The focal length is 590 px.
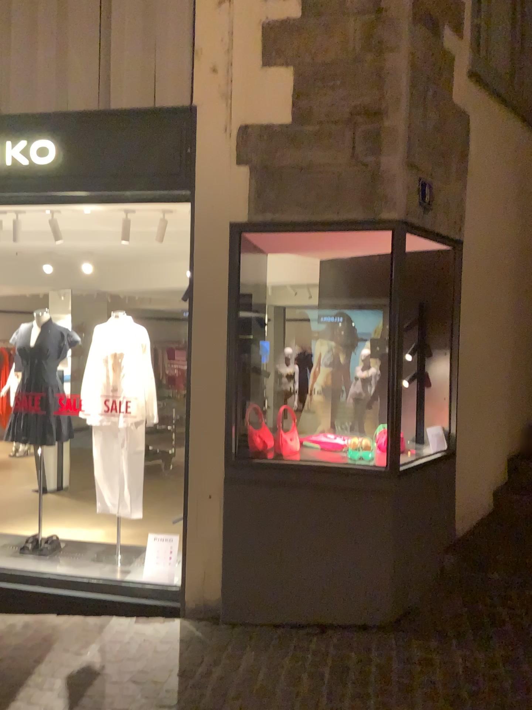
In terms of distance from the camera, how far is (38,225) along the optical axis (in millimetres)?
4082

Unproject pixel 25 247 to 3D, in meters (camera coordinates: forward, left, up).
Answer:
(4.33, 1.76, 0.73)

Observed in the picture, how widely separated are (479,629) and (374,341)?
1.96 m

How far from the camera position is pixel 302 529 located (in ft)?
11.3

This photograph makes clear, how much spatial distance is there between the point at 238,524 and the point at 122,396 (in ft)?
4.08

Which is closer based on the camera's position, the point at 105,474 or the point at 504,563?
the point at 504,563

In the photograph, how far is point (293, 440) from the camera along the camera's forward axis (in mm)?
3732

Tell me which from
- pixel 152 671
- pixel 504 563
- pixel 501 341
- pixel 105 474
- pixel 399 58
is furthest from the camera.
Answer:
pixel 501 341

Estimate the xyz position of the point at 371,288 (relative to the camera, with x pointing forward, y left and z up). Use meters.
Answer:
(4.51, -0.81, 0.45)

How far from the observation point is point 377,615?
332 cm

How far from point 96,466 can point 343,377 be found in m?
2.00

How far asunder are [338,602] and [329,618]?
3.9 inches

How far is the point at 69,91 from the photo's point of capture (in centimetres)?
405

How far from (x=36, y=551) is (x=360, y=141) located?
356 cm

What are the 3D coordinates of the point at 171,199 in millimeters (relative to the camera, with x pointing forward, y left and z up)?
(3662, 576, 912)

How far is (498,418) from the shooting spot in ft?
15.3

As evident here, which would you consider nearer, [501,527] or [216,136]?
[216,136]

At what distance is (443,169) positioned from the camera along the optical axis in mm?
3803

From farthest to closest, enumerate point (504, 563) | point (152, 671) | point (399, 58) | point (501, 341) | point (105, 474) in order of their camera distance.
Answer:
point (501, 341) → point (105, 474) → point (504, 563) → point (399, 58) → point (152, 671)

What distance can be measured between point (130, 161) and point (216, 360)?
134cm

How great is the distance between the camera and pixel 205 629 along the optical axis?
133 inches

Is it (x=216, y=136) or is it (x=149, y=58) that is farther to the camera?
(x=149, y=58)

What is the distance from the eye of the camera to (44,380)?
4.09 meters
